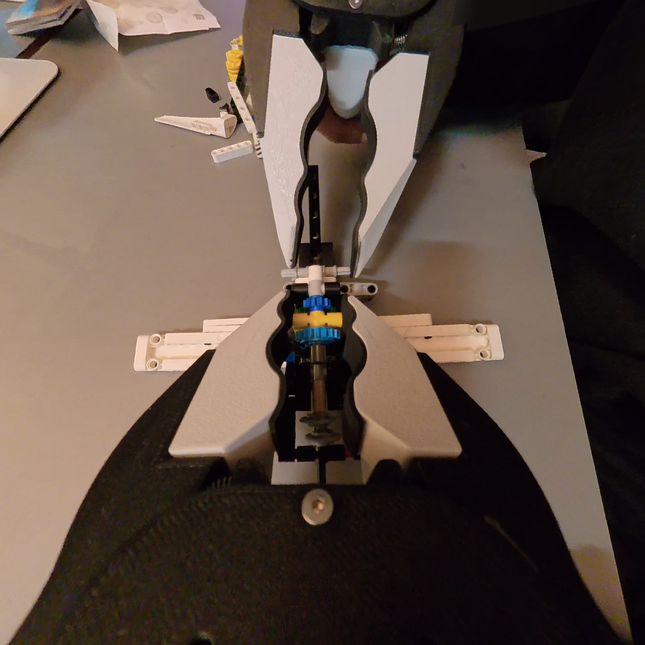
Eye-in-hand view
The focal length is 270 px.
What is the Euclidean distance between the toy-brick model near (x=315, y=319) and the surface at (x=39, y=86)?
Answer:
445 mm
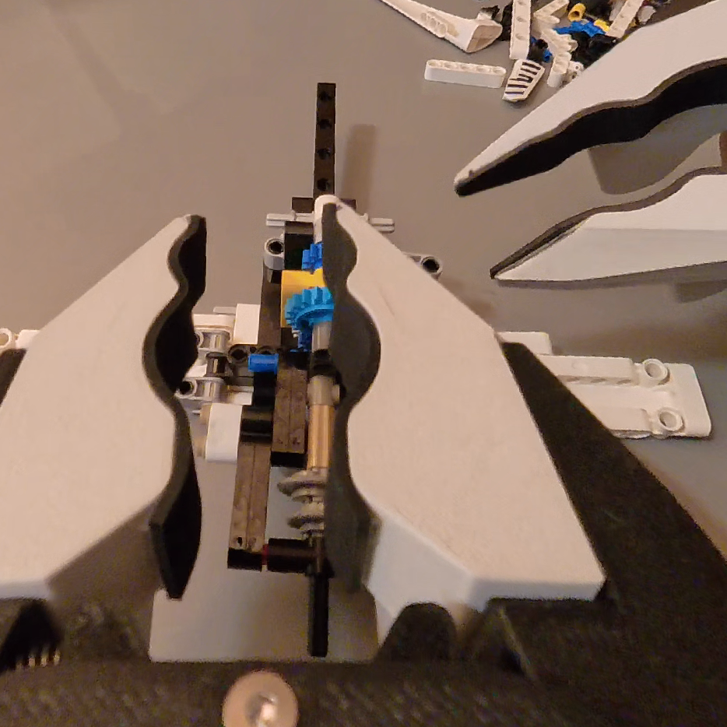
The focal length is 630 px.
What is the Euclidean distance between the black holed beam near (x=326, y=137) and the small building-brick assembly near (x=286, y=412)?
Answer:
137 mm
